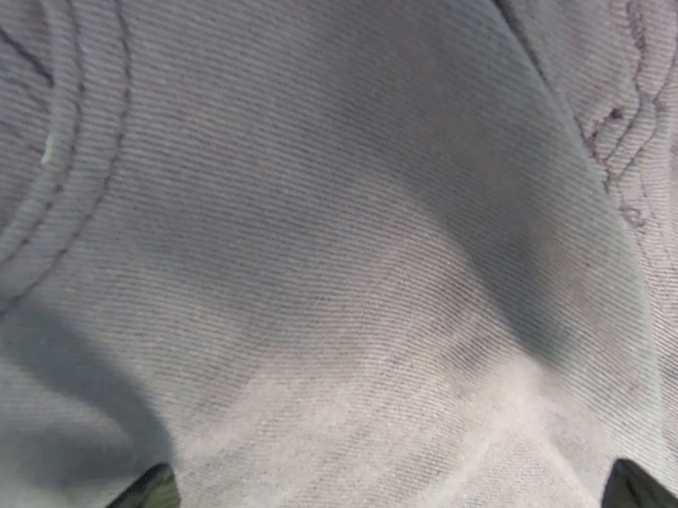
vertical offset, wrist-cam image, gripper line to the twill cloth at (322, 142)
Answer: up: 5.9 cm
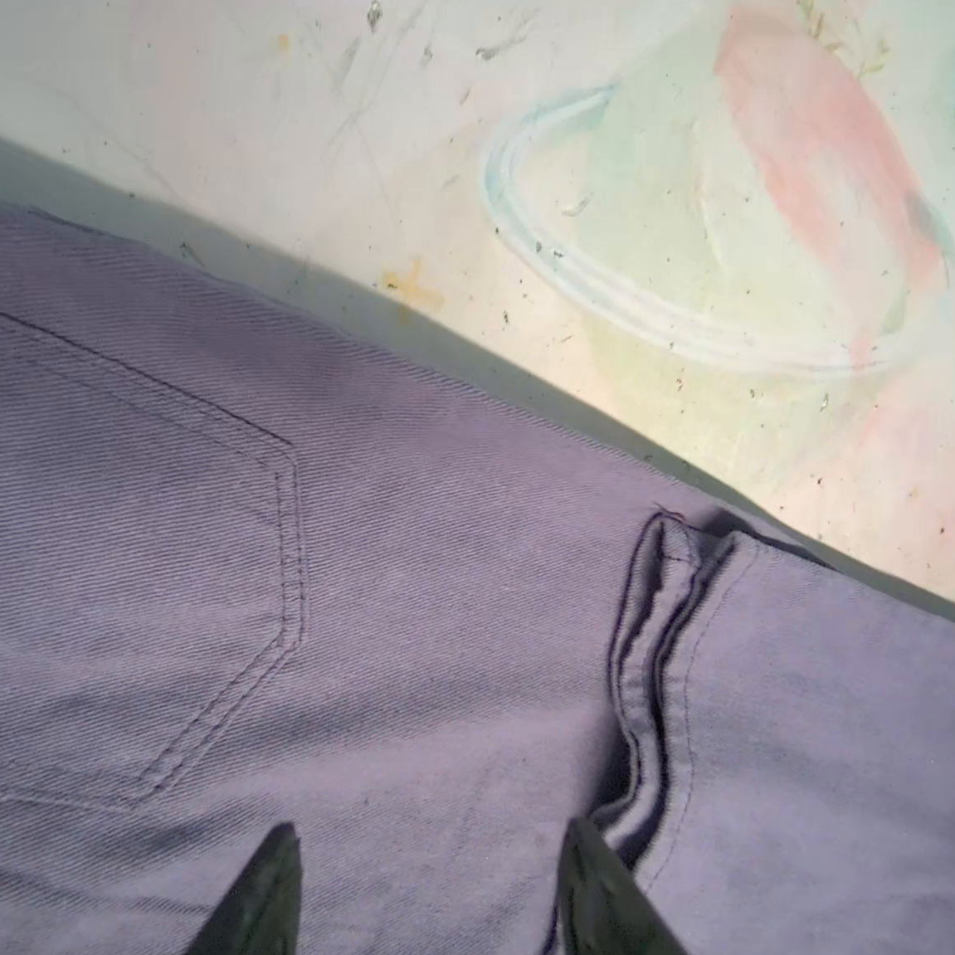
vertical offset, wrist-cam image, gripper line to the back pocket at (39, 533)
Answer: up: 1.1 cm
